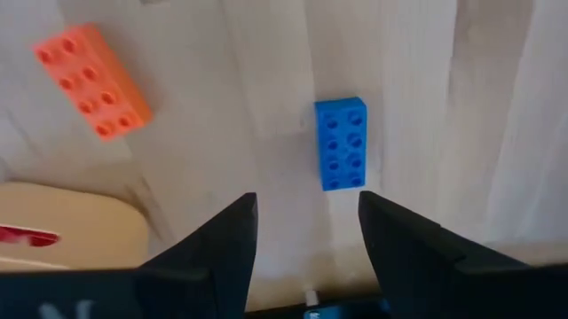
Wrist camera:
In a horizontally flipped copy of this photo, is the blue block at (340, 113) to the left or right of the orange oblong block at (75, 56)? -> left
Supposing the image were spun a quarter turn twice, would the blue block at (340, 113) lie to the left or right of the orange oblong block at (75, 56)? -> left
